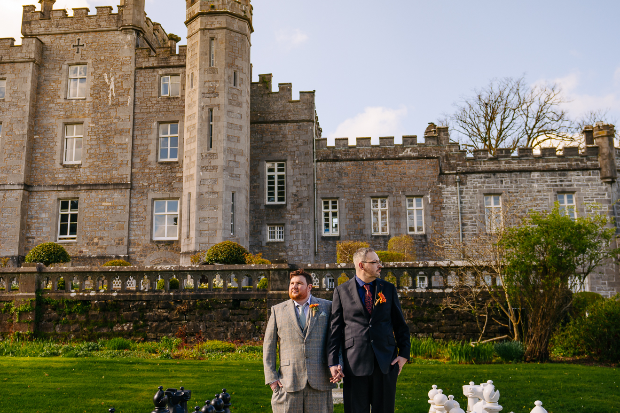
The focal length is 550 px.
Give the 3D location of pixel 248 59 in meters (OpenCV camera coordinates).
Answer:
(-2.58, -6.18, 23.05)

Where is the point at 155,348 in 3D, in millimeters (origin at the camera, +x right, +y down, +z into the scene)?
(-3561, 3255, 12770)

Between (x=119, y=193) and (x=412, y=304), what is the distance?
49.6 feet

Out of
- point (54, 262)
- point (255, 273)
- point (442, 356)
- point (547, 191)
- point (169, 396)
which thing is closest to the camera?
point (169, 396)

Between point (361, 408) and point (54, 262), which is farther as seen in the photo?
point (54, 262)

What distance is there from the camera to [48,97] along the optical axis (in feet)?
80.7

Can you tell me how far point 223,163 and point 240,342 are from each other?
32.3 feet

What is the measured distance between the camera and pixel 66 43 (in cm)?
2484

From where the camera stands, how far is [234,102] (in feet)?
73.7

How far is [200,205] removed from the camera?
21.6 meters

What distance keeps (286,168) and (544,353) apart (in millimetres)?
14898

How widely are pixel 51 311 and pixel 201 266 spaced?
4.03 metres

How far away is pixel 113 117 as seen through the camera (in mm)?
24269

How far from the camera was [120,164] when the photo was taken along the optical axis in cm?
2394

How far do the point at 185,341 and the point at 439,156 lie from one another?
1533 cm

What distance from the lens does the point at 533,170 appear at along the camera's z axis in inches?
962

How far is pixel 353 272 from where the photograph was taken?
13.5 meters

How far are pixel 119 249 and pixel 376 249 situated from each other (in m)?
11.0

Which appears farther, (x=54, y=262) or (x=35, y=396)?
(x=54, y=262)

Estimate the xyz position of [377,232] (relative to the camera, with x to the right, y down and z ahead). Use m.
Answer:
(2.97, 1.12, 24.63)

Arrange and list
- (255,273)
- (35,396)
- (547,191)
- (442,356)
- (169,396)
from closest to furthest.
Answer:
(169,396) < (35,396) < (442,356) < (255,273) < (547,191)

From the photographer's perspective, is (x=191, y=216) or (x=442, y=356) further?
(x=191, y=216)

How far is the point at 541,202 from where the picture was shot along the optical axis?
957 inches
